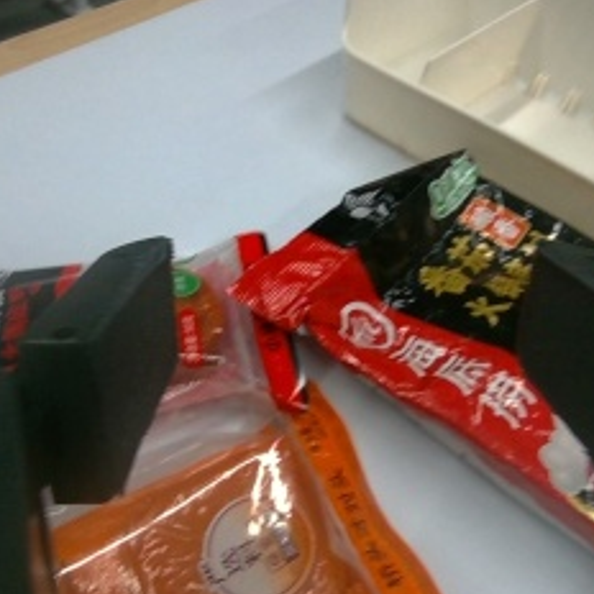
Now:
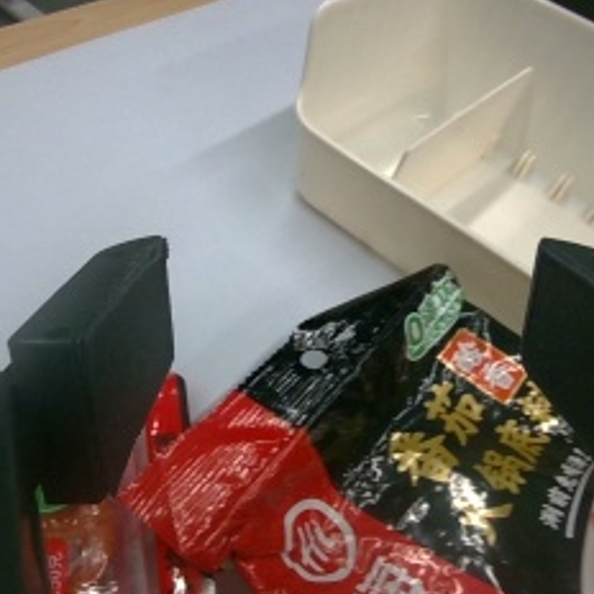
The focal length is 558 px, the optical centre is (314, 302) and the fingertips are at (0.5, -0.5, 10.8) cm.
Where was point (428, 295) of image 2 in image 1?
[449, 170]
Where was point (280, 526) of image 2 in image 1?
[338, 315]
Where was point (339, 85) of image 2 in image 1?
[378, 20]
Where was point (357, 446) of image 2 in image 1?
[394, 270]
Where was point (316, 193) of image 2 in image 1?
[360, 110]
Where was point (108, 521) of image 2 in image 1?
[219, 306]
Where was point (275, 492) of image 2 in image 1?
[334, 291]
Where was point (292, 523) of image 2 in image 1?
[347, 315]
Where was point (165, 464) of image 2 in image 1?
[254, 272]
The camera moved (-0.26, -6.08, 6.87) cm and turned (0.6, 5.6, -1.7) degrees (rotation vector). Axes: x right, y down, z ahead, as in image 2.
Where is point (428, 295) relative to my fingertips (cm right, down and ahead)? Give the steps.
Same point in image 1: (449, 170)
Lens distortion: small
Corrected for the turn = (449, 170) rotated by (-0.6, -5.6, 1.7) degrees = (396, 182)
Disparity in y = 182 − 295 = -113 px
Pixels from centre = 182 − 302 = -120 px
Depth = (focal length × move down − pixels from centre × move ahead) / disparity = (558 × (-6.08) − (-120) × 6.87) / (-113) = (-3392.64 − (-824.4)) / (-113) = -2568.24 / (-113) = 22.7 cm
Right of the camera = (x − centre x) × depth / focal length = (428 − 314) × 22.7 / 558 = 4.6 cm
Down from the camera = (y − centre y) × depth / focal length = (295 − 302) × 22.7 / 558 = -0.3 cm
From the fingertips = (right, down, depth) − fingertips = (4.6, -0.3, 22.7) − (0.5, -0.5, 10.8) = (4.1, 0.2, 11.9) cm
Between the fingers? no
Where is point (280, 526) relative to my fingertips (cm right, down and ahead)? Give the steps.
Same point in image 1: (338, 315)
Lens distortion: small
Corrected for the turn = (338, 315) rotated by (-0.6, -5.6, 1.7) degrees = (283, 321)
Disparity in y = 321 − 526 = -205 px
Pixels from centre = 321 − 302 = 19 px
Depth = (focal length × move down − pixels from centre × move ahead) / disparity = (558 × (-6.08) − 19 × 6.87) / (-205) = (-3392.64 − 130.53) / (-205) = -3523.17 / (-205) = 17.2 cm
Right of the camera = (x − centre x) × depth / focal length = (280 − 314) × 17.2 / 558 = -1.0 cm
Down from the camera = (y − centre y) × depth / focal length = (526 − 302) × 17.2 / 558 = 6.9 cm
From the fingertips = (right, down, depth) − fingertips = (-1.0, 6.9, 17.2) − (0.5, -0.5, 10.8) = (-1.5, 7.4, 6.4) cm
Between the fingers? no
